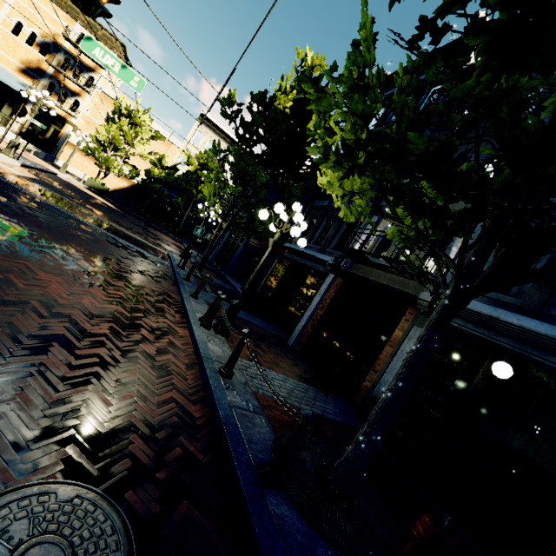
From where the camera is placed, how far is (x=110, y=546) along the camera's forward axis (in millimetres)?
1783

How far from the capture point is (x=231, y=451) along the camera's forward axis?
3.05m

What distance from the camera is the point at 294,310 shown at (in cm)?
1184

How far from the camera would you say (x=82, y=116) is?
26.8 m

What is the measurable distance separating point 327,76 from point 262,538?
16.3 ft

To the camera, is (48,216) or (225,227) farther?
(225,227)

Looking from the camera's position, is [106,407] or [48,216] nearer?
[106,407]

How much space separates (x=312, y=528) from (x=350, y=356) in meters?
6.17

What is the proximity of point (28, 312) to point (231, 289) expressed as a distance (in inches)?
454

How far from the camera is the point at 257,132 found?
45.6 feet

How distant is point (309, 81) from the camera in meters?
3.60

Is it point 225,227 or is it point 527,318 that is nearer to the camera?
point 527,318

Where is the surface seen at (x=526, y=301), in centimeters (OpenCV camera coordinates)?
(490, 47, 549)

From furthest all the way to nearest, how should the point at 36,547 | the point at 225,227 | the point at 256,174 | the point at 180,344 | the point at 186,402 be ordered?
the point at 225,227 → the point at 256,174 → the point at 180,344 → the point at 186,402 → the point at 36,547

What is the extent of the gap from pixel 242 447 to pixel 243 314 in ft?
24.3

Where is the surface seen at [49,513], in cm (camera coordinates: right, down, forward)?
(-145, 149, 176)

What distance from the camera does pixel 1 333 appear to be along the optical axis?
9.65ft

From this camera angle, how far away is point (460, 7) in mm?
1704

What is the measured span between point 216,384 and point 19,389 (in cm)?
233

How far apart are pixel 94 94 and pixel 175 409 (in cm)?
3334

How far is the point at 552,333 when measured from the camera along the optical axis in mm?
4809

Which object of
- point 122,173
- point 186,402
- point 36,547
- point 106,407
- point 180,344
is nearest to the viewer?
point 36,547

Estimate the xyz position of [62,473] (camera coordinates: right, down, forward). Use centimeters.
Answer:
(-157, 143, 203)
